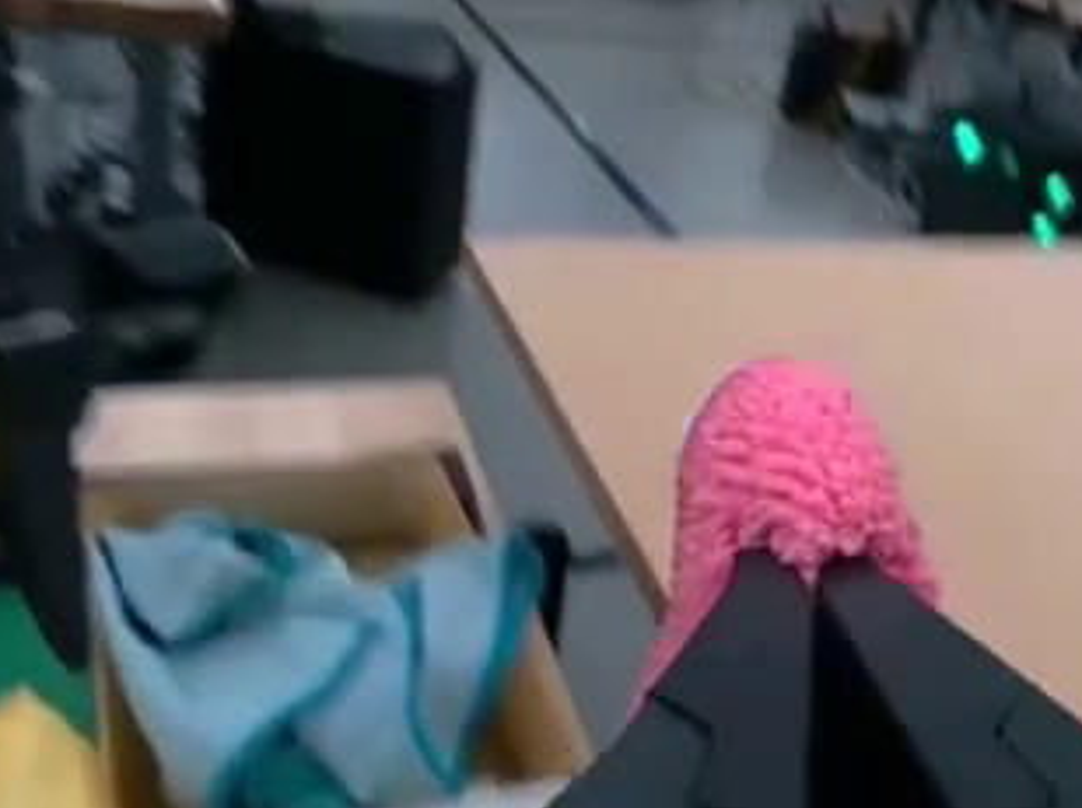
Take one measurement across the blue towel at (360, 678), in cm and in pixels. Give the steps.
True size ≈ 16.8 cm
Opposite edges: (117, 678), (505, 678)
Size in the image = 505 − 117 = 388 px
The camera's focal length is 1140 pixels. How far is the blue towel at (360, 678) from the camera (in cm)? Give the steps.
Depth = focal length × true size / size in the image = 1140 × 16.8 / 388 = 49.4 cm
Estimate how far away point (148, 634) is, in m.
0.525
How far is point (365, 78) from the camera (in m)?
2.584
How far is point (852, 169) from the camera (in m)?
4.281
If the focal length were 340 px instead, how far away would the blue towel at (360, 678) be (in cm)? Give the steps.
Depth = focal length × true size / size in the image = 340 × 16.8 / 388 = 14.7 cm
